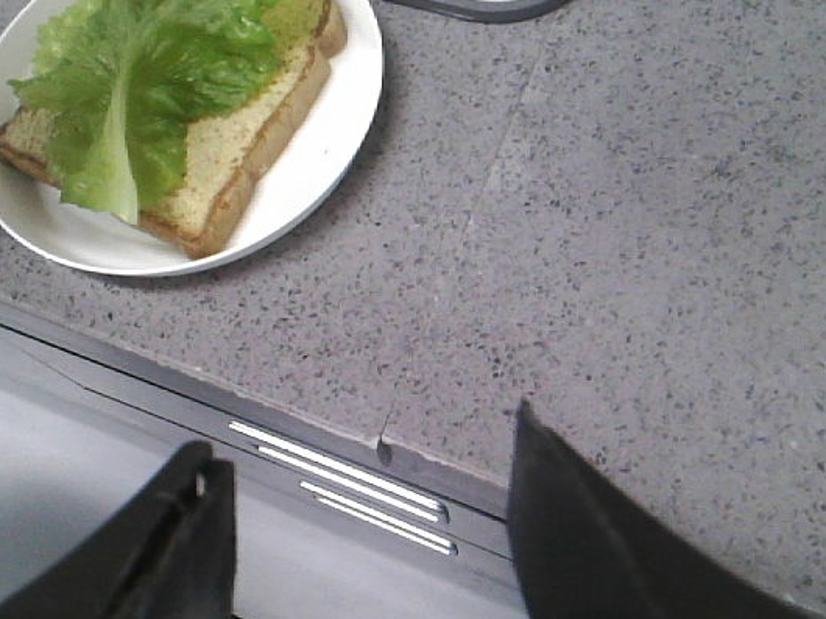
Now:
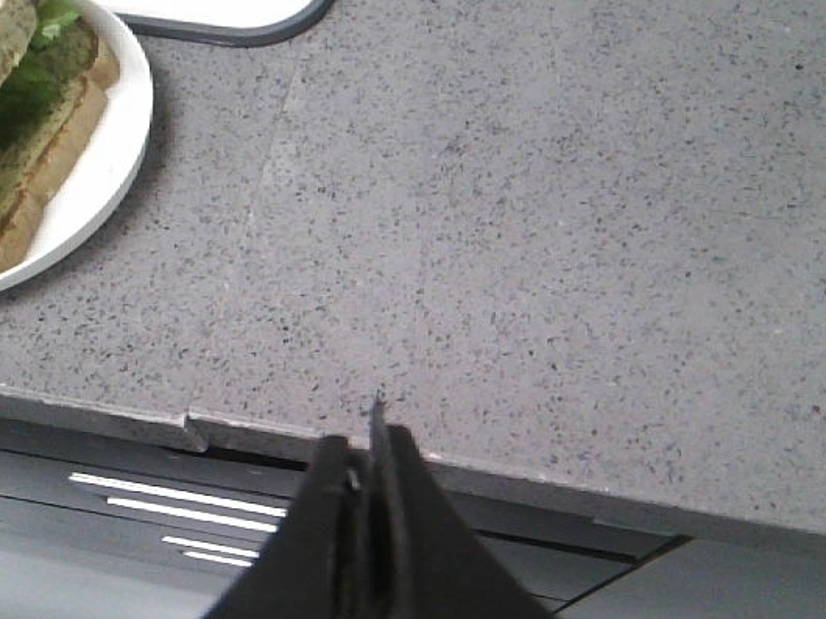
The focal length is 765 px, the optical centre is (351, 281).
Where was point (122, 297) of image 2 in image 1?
[325, 294]
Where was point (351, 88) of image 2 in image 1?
[603, 83]
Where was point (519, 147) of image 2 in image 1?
[807, 182]
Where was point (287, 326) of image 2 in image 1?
[499, 358]
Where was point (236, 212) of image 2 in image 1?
[454, 216]
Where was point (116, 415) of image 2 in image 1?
[307, 422]
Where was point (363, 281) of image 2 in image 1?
[594, 320]
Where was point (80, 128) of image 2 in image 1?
[301, 102]
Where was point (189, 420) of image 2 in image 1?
[382, 444]
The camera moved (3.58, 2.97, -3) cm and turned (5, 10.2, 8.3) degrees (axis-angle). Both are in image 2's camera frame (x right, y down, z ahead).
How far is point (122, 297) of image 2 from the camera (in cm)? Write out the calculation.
Match in image 1: (325, 294)
Lens distortion: small
Corrected for the turn = (325, 294) rotated by (-5, -10.2, -8.3) degrees = (193, 376)
Shift in y = 376 - 297 = 79 px
Pixels from centre = 376 - 281 = 95 px
Depth = (focal length * move down - pixels from centre * move ahead) / shift = (765 * 2.97 - 95 * (-3)) / 79 = (2272.05 - (-285)) / 79 = 2557.05 / 79 = 32.4 cm
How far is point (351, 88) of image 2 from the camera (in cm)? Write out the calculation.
Match in image 1: (603, 83)
Lens distortion: small
Corrected for the turn = (603, 83) rotated by (-5, -10.2, -8.3) degrees = (432, 136)
Shift in x = 432 - 351 = 81 px
Pixels from centre = 432 - 351 = 81 px
Depth = (focal length * move right - pixels from centre * move ahead) / shift = (765 * 3.58 - 81 * (-3)) / 81 = (2738.7 - (-243)) / 81 = 2981.7 / 81 = 36.8 cm
